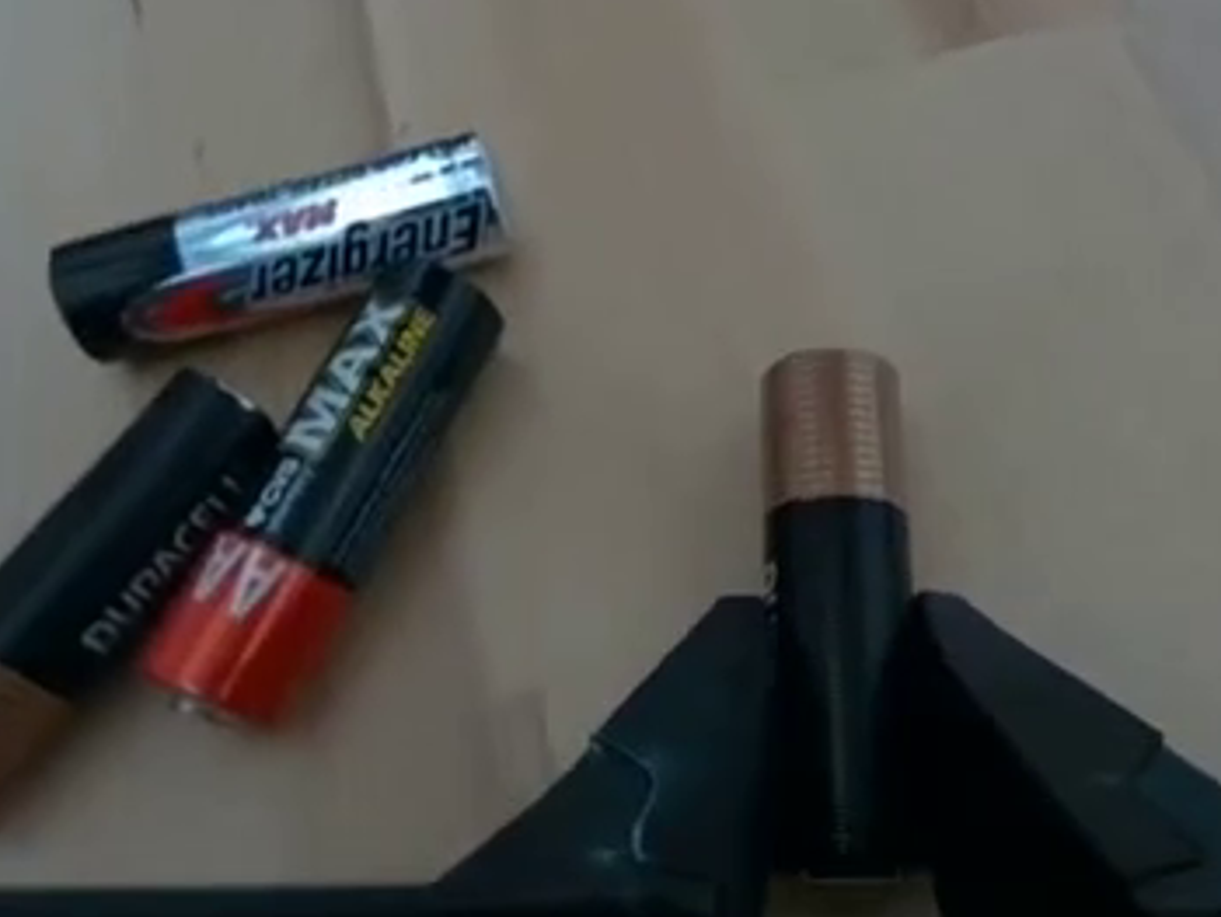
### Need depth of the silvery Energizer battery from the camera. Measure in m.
0.101

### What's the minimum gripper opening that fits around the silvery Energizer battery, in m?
0.011

